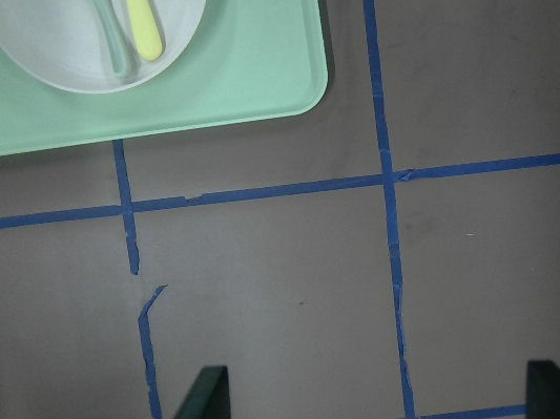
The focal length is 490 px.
Give the vertical distance between the gripper's pointing direction and the plate at pixel 53,35 in the hand-mounted camera view. (Unit: centimeters)
Answer:
Up: 17.4 cm.
Tell me whether the jaws would still fall short of the plate at pixel 53,35 once pushed 50 cm along their axis.
Answer:
No.
Left or right: which way must the jaws travel to line up with the plate at pixel 53,35?
Answer:
Left.
